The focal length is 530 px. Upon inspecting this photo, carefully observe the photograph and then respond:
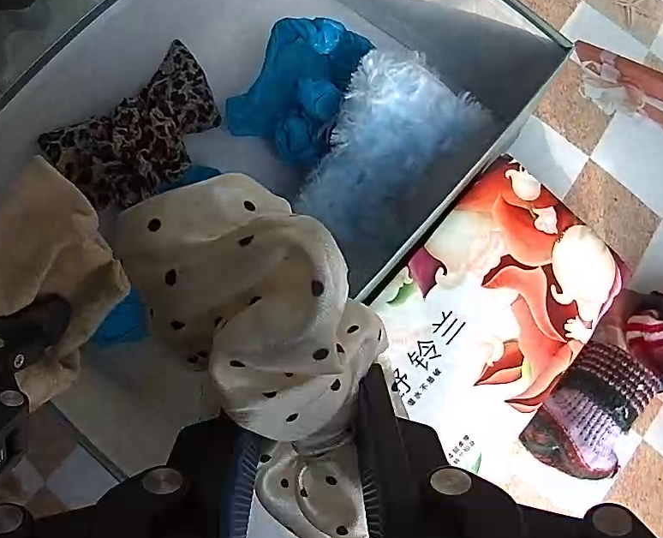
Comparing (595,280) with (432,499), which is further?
(595,280)

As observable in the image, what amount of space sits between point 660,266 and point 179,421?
31.4cm

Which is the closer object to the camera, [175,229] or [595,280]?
[175,229]

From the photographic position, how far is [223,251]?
0.102 meters

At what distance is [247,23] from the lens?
339 mm

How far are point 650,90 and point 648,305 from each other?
16.6 centimetres

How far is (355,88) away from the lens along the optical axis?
0.253 metres

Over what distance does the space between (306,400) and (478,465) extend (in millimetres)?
150

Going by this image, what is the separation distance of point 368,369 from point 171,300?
4.4cm

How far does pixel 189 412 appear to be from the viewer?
0.942ft

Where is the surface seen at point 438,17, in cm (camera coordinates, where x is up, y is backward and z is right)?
(14.7, -28.3, 6.4)

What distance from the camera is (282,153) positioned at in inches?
11.31

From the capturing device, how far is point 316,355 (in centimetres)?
9.9

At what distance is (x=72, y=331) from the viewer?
180 mm

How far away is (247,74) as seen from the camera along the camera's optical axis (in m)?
0.330

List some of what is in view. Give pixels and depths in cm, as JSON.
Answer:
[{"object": "cream polka-dot scrunchie", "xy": [251, 311], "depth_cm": 9.7}]

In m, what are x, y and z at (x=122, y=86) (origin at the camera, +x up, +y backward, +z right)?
(0.114, -0.299, -0.130)

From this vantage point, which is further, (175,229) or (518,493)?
(518,493)
